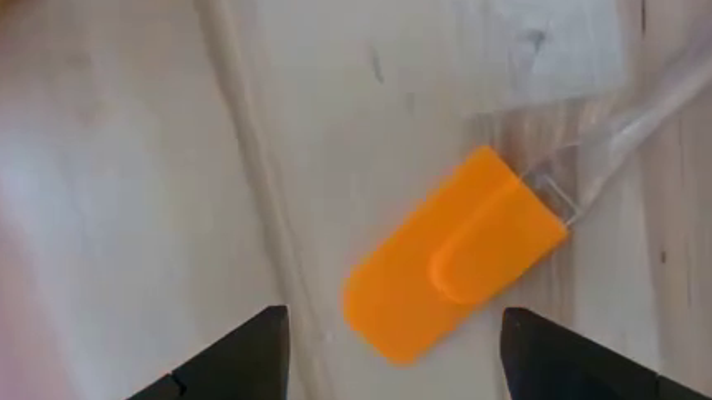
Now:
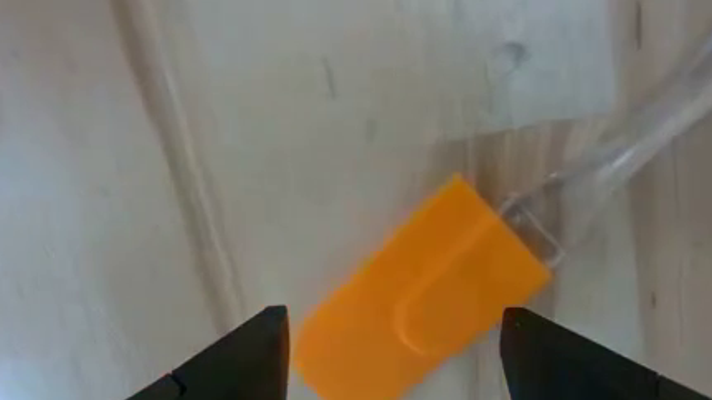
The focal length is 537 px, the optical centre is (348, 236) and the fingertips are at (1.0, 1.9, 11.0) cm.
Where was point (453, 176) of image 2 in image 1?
[481, 145]
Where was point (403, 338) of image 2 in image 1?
[439, 284]
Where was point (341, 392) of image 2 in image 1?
[383, 335]
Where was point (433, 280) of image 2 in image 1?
[465, 235]
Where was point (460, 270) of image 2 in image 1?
[488, 227]
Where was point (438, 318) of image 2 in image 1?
[469, 269]
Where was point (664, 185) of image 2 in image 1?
[670, 153]
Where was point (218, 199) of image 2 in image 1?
[281, 172]
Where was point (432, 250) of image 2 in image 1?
[463, 209]
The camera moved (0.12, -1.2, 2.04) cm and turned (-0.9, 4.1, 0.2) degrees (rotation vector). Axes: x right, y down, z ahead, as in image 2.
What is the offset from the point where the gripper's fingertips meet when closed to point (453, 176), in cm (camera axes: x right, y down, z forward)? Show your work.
In image 1: (481, 145)
Lens distortion: small
Corrected for the turn = (481, 145) rotated by (0.9, -4.1, -0.2) degrees = (441, 137)
Parallax in y = 137 - 176 = -39 px
Pixels from centre = 137 - 236 = -99 px
Depth = (focal length · move down - pixels from centre · move ahead) / parallax = (537 · (-1.2) - (-99) · 2.04) / (-39) = (-644.4 - (-201.96)) / (-39) = -442.44 / (-39) = 11.3 cm
Right of the camera = (x - centre x) · depth / focal length = (453 - 348) · 11.3 / 537 = 2.2 cm
Down from the camera = (y - centre y) · depth / focal length = (176 - 236) · 11.3 / 537 = -1.3 cm
From the fingertips = (right, down, depth) - fingertips = (2.2, -1.3, 11.3) - (1.0, 1.9, 11.0) = (1.2, -3.2, 0.3) cm
Is that point where the fingertips would close? no
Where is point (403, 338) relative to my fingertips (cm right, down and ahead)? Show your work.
In image 1: (439, 284)
Lens distortion: small
Corrected for the turn = (439, 284) rotated by (0.9, -4.1, -0.2) degrees = (400, 275)
Parallax in y = 275 - 338 = -63 px
Pixels from centre = 275 - 236 = 39 px
Depth = (focal length · move down - pixels from centre · move ahead) / parallax = (537 · (-1.2) - 39 · 2.04) / (-63) = (-644.4 - 79.56) / (-63) = -723.96 / (-63) = 11.5 cm
Right of the camera = (x - centre x) · depth / focal length = (403 - 348) · 11.5 / 537 = 1.2 cm
Down from the camera = (y - centre y) · depth / focal length = (338 - 236) · 11.5 / 537 = 2.2 cm
From the fingertips = (right, down, depth) - fingertips = (1.2, 2.2, 11.5) - (1.0, 1.9, 11.0) = (0.2, 0.3, 0.5) cm
Is that point where the fingertips would close? yes
